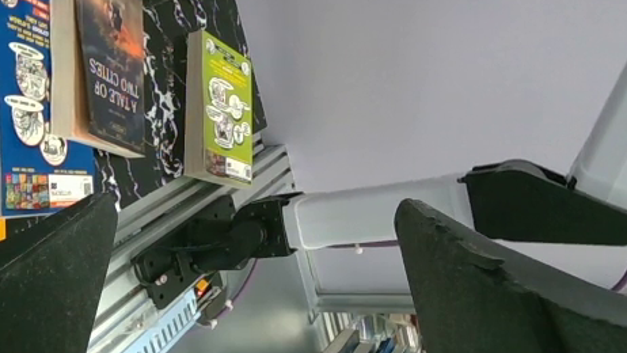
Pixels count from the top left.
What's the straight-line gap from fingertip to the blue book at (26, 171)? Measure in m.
The blue book at (26, 171) is 0.330 metres away.
